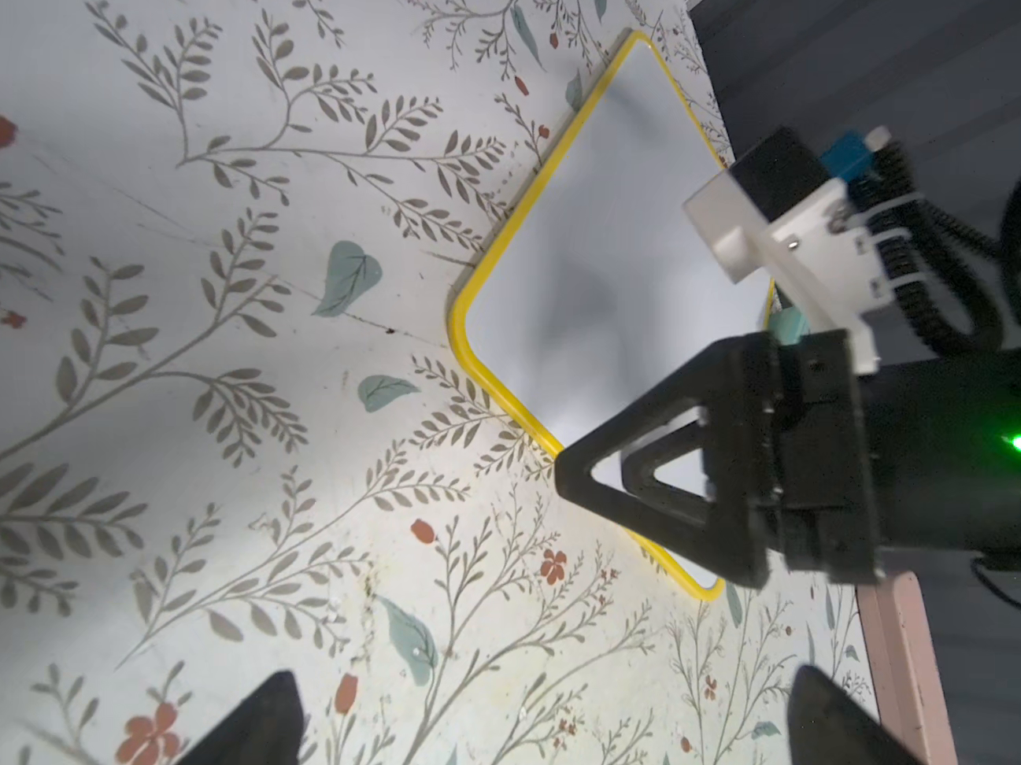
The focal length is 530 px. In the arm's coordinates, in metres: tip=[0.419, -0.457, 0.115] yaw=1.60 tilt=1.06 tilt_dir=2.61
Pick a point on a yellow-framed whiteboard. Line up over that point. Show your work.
Yellow-framed whiteboard: pixel (602, 249)
Going straight down, the gripper lands at: (332, 662)
Gap right in the picture ≈ 0.119 m
Gap up in the picture ≈ 0.186 m
Picture right, in the arm's axes = (cos(yaw), sin(yaw)) = (cos(1.60), sin(1.60)) = (-0.029, 1.000)
Picture up, in the arm's axes = (-sin(yaw), cos(yaw)) = (-1.000, -0.029)
Move = gap right · picture right + gap up · picture up = 0.119 · (-0.029, 1.000) + 0.186 · (-1.000, -0.029) = (-0.189, 0.114) m
Target = tip + move = (0.419, -0.457) + (-0.189, 0.114) = (0.230, -0.343) m
Distance to move = √((-0.189)² + 0.114²) = 0.221 m
Lined up already (within 0.02 m)? 0.221 ≥ 0.02, so no
